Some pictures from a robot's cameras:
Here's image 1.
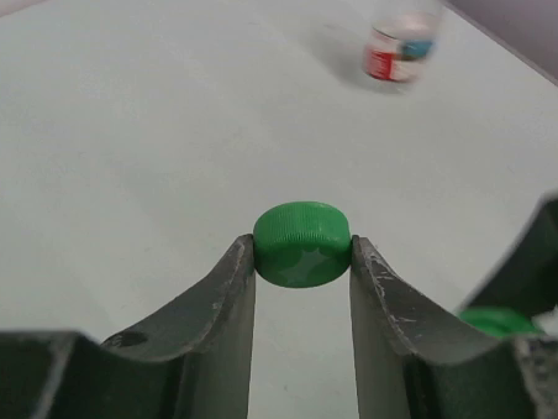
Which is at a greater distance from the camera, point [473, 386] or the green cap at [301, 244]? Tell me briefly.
It's the green cap at [301, 244].

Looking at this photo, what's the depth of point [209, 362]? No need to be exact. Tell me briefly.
Maybe 3 inches.

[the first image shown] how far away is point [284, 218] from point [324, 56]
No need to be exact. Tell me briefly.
Looks like 19 inches.

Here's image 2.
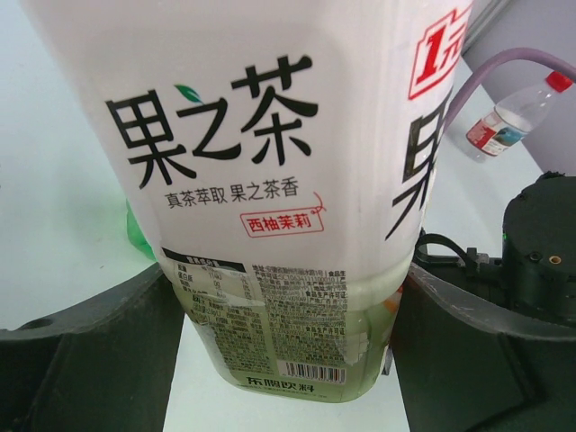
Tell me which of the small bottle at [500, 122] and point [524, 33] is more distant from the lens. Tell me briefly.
Point [524, 33] is deeper.

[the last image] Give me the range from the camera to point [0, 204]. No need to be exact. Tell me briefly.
It's about 12 inches away.

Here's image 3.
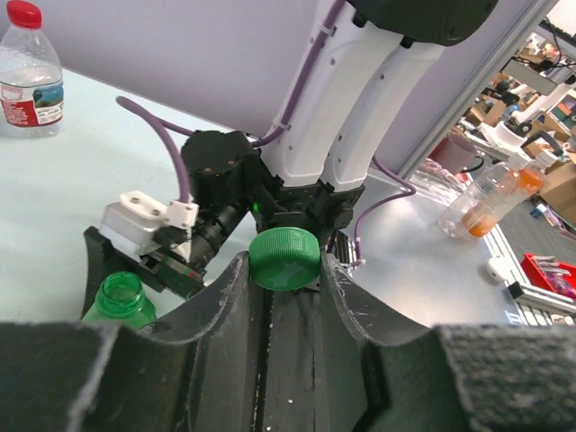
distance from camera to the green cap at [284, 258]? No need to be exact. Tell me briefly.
About 5 inches from the camera.

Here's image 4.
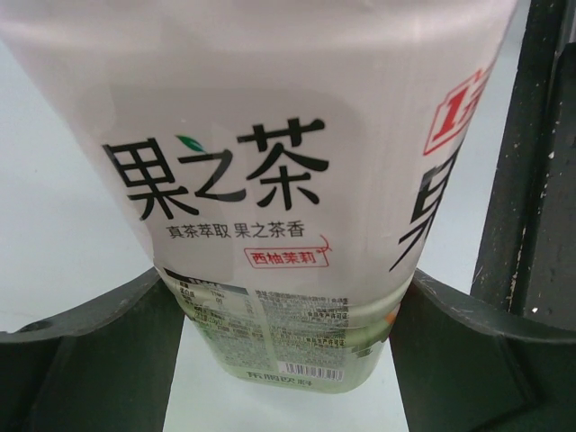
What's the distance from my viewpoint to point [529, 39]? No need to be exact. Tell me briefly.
It's roughly 12 inches from the lens.

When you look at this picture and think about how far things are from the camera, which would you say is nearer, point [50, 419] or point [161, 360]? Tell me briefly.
Closer: point [50, 419]

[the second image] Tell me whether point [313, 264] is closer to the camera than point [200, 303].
yep

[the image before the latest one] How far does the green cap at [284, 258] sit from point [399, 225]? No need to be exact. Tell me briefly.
roughly 25 inches

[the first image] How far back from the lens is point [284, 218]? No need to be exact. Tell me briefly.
I'd say 5 inches.

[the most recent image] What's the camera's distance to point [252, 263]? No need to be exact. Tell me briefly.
3 inches.

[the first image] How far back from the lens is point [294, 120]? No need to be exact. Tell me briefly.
I'd say 21 inches.

